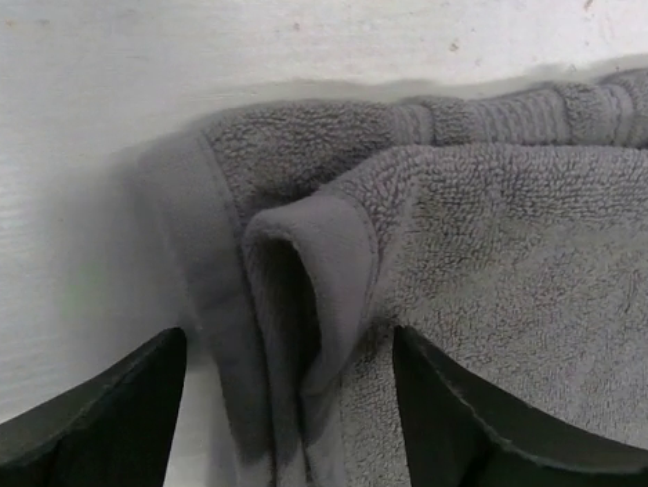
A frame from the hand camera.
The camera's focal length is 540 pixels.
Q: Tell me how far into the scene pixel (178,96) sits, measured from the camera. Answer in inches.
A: 5.0
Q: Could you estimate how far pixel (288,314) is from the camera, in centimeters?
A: 12.6
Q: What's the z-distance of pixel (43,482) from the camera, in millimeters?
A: 69
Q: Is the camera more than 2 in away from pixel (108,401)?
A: yes
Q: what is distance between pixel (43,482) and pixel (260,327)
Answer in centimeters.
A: 6.3
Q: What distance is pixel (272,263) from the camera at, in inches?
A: 4.7
